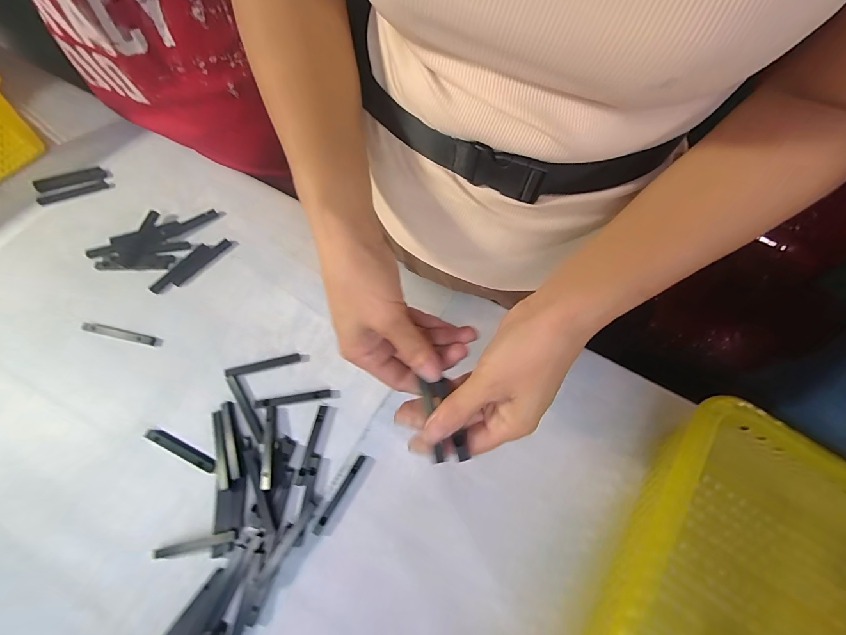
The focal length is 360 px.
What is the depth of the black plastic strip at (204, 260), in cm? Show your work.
Endpoints: (171, 281), (226, 238)
Actual size ~ 8.1 cm
Size in the image = sqrt((226 - 171)**2 + (281 - 238)**2) = 70 px
Distance = focal length * actual size / size in the image = 360 * 8.1 / 70 = 41.7 cm
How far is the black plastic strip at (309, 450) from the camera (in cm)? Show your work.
Endpoints: (324, 405), (298, 485)
Actual size ~ 8.3 cm
Size in the image = sqrt((324 - 298)**2 + (485 - 405)**2) = 84 px
Distance = focal length * actual size / size in the image = 360 * 8.3 / 84 = 35.6 cm
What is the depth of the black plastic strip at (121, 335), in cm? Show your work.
Endpoints: (82, 325), (162, 343)
Actual size ~ 8.8 cm
Size in the image = sqrt((162 - 82)**2 + (343 - 325)**2) = 82 px
Distance = focal length * actual size / size in the image = 360 * 8.8 / 82 = 38.6 cm
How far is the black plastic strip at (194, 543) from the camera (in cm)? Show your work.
Endpoints: (152, 553), (236, 538)
Actual size ~ 7.6 cm
Size in the image = sqrt((236 - 152)**2 + (553 - 538)**2) = 85 px
Distance = focal length * actual size / size in the image = 360 * 7.6 / 85 = 32.2 cm
